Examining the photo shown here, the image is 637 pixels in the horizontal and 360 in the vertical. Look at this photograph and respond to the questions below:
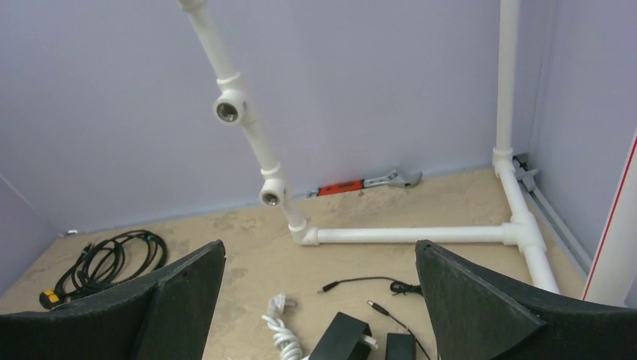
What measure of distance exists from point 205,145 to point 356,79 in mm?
348

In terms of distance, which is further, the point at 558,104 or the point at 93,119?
the point at 93,119

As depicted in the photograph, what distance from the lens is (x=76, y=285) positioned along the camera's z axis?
65.8cm

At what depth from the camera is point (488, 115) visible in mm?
612

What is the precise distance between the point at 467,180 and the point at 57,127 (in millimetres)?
867

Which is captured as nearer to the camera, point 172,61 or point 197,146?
point 172,61

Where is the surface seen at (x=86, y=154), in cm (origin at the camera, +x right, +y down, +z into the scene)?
(-54.3, -6.8, 73.6)

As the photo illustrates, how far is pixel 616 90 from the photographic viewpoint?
37.0 cm

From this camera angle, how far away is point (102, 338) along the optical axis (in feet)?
0.215

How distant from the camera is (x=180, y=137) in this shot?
691 millimetres

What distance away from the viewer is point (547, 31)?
0.487 meters

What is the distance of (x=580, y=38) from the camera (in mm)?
416

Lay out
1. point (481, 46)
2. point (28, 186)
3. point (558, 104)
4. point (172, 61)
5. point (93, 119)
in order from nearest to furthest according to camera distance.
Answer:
point (558, 104), point (481, 46), point (172, 61), point (93, 119), point (28, 186)

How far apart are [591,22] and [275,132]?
1.694ft

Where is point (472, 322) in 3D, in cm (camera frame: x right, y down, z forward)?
(4.2, 3.9, 9.2)

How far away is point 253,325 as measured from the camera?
1.642 ft

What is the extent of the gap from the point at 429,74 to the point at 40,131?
0.823 metres
